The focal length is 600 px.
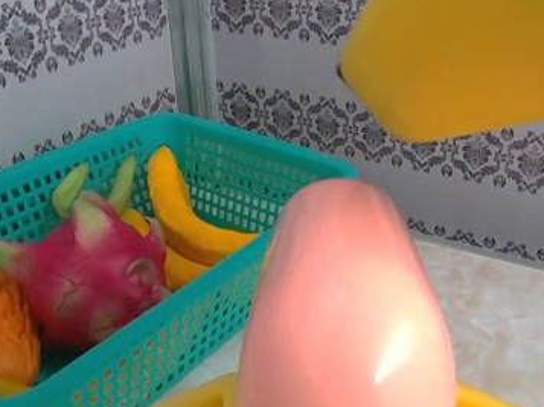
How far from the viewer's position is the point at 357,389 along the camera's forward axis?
49mm

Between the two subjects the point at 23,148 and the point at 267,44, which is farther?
the point at 267,44

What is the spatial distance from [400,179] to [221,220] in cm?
21.6

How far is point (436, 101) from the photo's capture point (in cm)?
6.9

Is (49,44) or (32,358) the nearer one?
(32,358)

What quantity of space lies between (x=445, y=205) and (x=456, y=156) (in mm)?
63

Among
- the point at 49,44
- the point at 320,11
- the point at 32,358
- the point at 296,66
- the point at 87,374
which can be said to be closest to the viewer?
the point at 87,374

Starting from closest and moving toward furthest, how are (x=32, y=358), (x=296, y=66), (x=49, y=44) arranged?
(x=32, y=358)
(x=49, y=44)
(x=296, y=66)

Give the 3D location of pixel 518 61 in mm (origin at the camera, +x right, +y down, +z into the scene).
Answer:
(25, -14, 59)

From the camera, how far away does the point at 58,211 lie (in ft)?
1.82

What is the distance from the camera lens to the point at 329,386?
0.163ft

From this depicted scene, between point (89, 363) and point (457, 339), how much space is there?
0.960 feet

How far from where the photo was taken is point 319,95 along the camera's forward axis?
27.49 inches

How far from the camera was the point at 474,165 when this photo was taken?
63.8cm

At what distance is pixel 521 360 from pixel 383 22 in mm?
459

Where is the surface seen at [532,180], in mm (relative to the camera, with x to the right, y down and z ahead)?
(276, -24, 611)

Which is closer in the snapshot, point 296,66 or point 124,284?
point 124,284

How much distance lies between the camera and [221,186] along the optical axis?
623 mm

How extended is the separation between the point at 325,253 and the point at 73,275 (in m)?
0.40

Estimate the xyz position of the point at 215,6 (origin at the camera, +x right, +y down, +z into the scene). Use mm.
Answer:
(-66, -233, 716)

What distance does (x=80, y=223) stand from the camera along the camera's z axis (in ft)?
1.48

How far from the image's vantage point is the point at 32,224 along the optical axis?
1.851 ft

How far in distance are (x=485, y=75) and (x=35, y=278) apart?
1.445 ft
